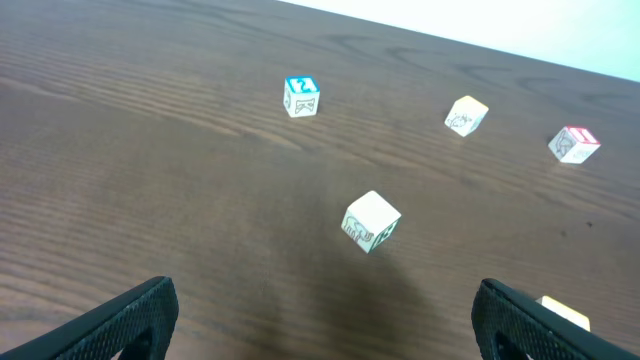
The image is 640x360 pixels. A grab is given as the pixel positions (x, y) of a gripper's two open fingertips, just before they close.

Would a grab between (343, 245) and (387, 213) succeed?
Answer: Yes

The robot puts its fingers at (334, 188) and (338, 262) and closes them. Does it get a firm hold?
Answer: No

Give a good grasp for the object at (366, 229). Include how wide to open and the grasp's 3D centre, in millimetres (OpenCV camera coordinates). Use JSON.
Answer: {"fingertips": [[323, 244], [395, 206]], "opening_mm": 75, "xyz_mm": [32, 34, 259]}

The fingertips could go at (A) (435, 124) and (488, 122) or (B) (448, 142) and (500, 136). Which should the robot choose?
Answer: A

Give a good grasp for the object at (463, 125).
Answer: [[442, 110], [483, 135]]

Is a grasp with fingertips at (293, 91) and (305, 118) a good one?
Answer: Yes

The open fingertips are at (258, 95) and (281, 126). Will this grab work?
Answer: No

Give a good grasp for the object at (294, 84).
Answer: [[263, 109], [330, 97]]

